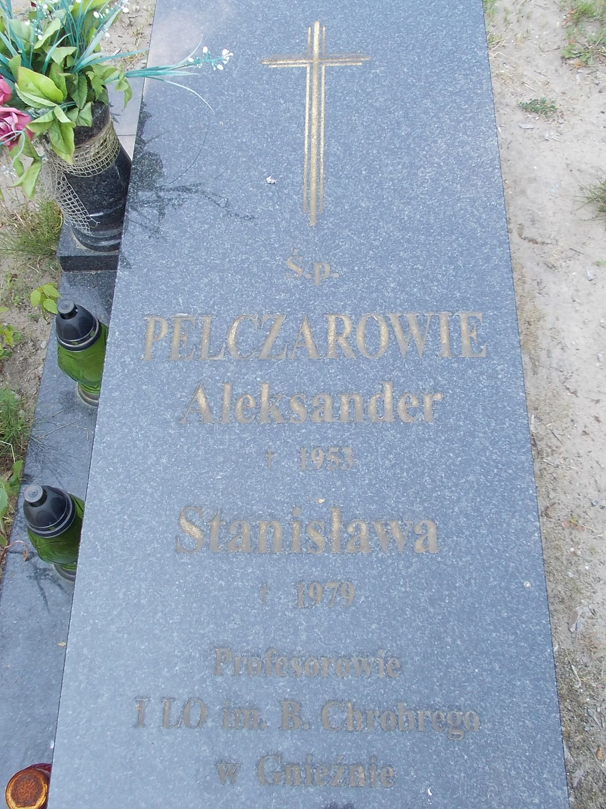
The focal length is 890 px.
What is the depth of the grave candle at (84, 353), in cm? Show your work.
Opposite edges: (60, 299), (96, 406)
Actual size ≈ 19.1 cm
Size in pixels = √((96 − 60)² + (406 − 299)²) = 113 px
Depth = focal length × actual size / size in pixels = 890 × 19.1 / 113 = 150.4 cm
